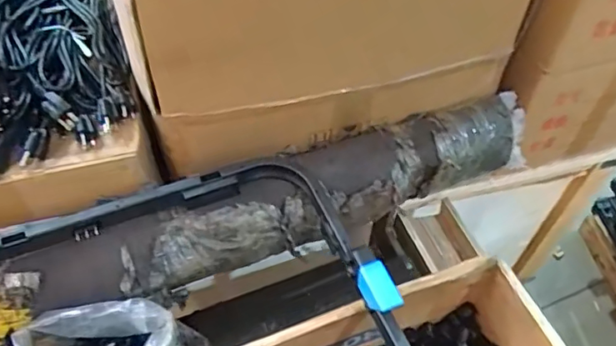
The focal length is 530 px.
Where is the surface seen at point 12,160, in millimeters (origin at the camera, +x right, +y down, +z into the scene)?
(-370, -16, 680)

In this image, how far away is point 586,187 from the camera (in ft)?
3.781

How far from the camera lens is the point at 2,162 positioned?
0.674 m

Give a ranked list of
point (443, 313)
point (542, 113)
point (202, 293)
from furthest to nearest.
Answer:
point (202, 293) → point (542, 113) → point (443, 313)

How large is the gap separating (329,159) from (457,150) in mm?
196

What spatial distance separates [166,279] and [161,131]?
0.197m

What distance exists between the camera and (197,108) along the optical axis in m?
0.677

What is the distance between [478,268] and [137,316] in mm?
420

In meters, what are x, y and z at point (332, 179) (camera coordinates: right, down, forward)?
(0.034, 0.009, 0.736)

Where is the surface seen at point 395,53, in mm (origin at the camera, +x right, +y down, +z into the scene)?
(116, -157, 696)

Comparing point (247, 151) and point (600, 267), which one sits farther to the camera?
point (600, 267)

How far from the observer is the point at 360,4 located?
2.010ft

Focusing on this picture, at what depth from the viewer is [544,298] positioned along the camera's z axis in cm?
160.8

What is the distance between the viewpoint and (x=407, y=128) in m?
0.805

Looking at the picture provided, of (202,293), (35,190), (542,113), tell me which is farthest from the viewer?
(202,293)

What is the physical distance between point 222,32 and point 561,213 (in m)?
0.959

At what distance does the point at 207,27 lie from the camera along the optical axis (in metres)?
0.593

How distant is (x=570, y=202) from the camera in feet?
3.915

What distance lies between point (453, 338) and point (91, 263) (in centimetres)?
49.5

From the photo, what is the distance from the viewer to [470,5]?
67.1 centimetres

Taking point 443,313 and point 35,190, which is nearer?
point 35,190

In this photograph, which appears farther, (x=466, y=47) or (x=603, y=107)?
(x=603, y=107)

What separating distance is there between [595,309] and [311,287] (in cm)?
106.4
